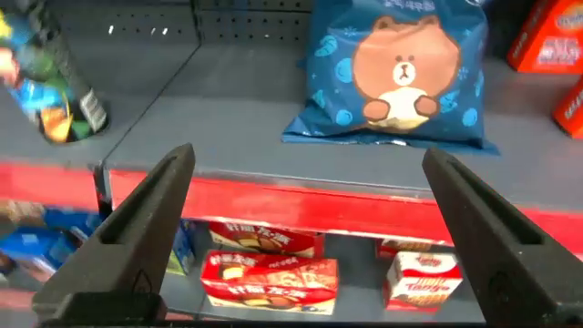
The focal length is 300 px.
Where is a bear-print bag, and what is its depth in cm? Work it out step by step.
Pixel: (392, 74)
Opposite edges: (306, 66), (483, 77)
Size in the image = √((483 − 306)² + (77 − 66)²) = 177 px
Actual size ≈ 15.5 cm
Distance = focal length × actual size / size in the image = 300 × 15.5 / 177 = 26.3 cm
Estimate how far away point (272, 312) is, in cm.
55.2
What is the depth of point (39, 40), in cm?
24.8
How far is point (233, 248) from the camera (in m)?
0.63
